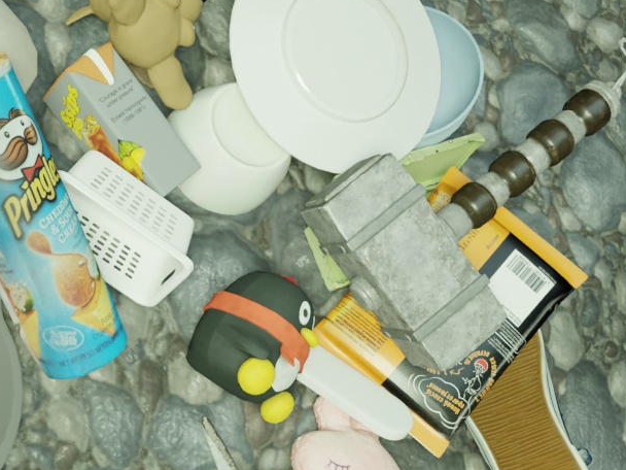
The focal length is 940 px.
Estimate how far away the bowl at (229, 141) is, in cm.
82.9
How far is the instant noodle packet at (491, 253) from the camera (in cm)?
86.1
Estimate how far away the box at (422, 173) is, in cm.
90.4
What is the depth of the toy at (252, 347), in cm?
77.5
